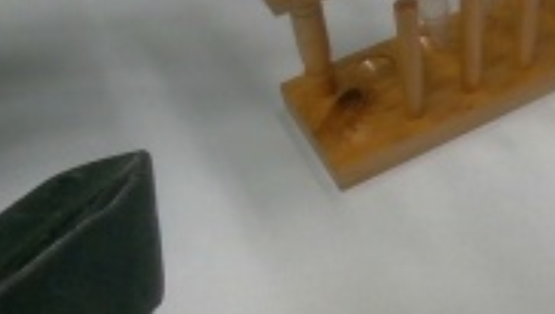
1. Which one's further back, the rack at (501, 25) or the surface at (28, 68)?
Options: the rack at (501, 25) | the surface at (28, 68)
the surface at (28, 68)
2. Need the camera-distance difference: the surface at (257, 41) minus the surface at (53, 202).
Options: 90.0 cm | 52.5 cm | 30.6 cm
30.6 cm
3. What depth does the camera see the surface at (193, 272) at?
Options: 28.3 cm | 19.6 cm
28.3 cm
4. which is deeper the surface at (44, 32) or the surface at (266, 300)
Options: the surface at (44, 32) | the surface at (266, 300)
the surface at (44, 32)
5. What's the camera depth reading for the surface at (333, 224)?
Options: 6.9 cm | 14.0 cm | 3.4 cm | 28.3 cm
28.3 cm
